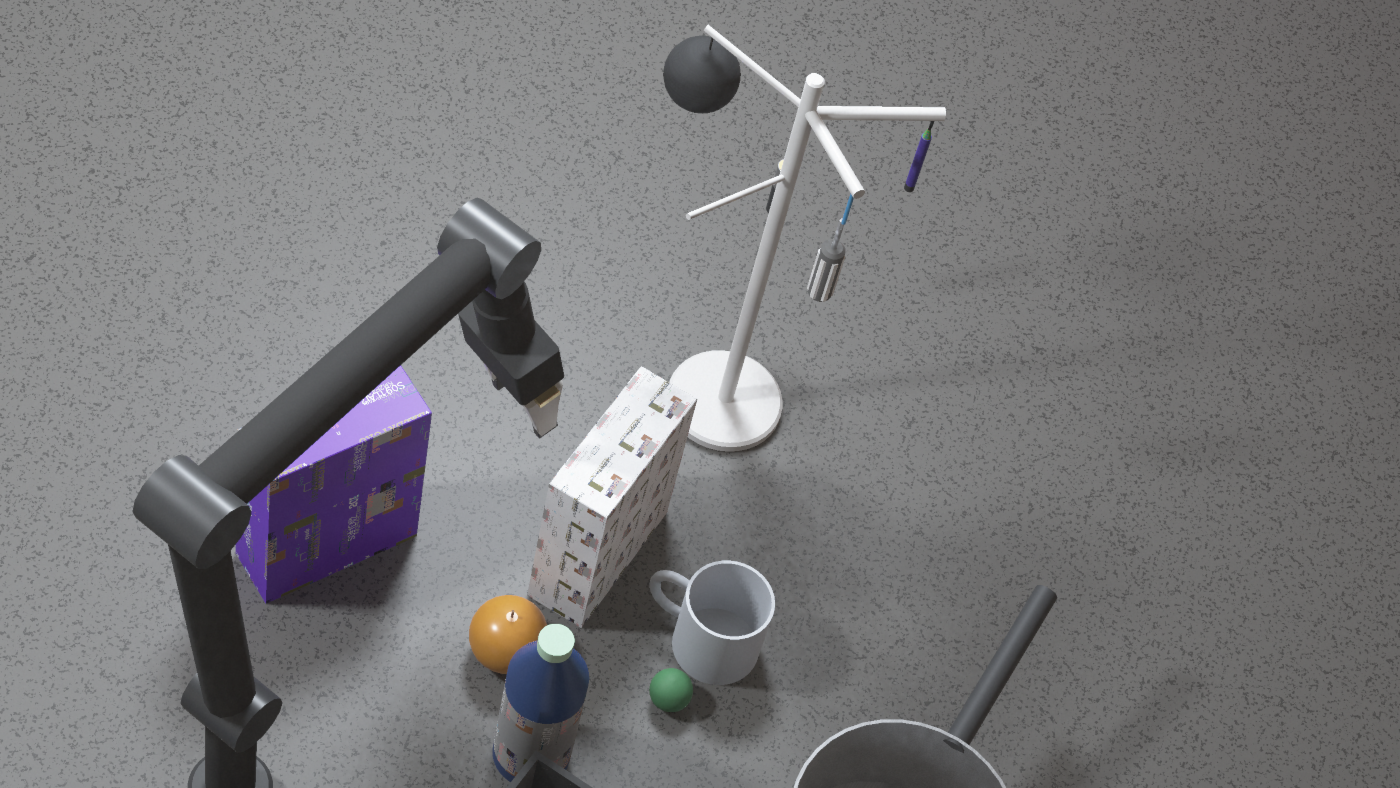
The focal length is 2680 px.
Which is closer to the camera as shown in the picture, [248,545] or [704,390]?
[248,545]

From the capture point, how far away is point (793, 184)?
7.665 ft

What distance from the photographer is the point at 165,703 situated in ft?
7.748

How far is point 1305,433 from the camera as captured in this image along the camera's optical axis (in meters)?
2.719

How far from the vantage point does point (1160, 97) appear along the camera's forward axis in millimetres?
2949

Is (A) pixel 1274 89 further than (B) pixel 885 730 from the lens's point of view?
Yes

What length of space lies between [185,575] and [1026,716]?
35.49 inches

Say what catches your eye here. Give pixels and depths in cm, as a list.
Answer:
- pen (918, 161): 232.9 cm
- box (342, 494): 234.9 cm

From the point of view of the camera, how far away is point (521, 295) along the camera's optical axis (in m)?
2.133

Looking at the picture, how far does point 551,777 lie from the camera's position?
2262 mm

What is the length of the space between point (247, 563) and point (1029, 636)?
27.90 inches

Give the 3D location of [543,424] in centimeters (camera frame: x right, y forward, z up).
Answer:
(-13.3, 228.0, -2.6)

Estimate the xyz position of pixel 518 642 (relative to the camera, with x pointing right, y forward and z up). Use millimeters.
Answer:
(-161, 2381, -221)

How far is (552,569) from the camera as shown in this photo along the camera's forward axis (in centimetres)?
241.8

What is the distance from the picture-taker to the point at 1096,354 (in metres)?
2.735

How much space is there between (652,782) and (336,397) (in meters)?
0.612

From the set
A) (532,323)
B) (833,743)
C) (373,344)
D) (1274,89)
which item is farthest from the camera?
(1274,89)

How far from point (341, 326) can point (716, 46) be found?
54.6 centimetres
